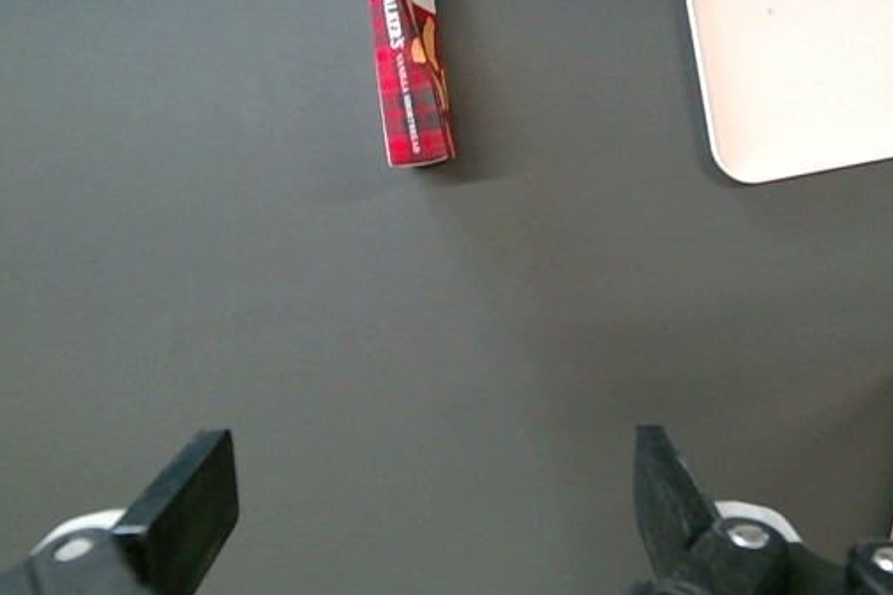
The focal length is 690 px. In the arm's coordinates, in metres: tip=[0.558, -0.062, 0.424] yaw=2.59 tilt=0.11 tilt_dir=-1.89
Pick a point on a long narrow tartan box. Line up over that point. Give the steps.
Long narrow tartan box: pixel (403, 9)
Spot straight below the gripper: (476, 247)
Error right in the picture ≈ -0.045 m
Error up in the picture ≈ 0.174 m
Picture right, in the arm's axes = (cos(yaw), sin(yaw)) = (cos(2.59), sin(2.59)) = (-0.852, 0.524)
Picture up, in the arm's axes = (-sin(yaw), cos(yaw)) = (-0.524, -0.852)
Move = error right * picture right + error up * picture up = -0.045 * (-0.852, 0.524) + 0.174 * (-0.524, -0.852) = (-0.053, -0.172) m
Goal = tip + move = (0.558, -0.062) + (-0.053, -0.172) = (0.505, -0.234) m
Length of the move = sqrt((-0.053)^2 + (-0.172)^2) = 0.180 m
Lined up before moving (within 0.02 m)? 0.180 >= 0.02, so no
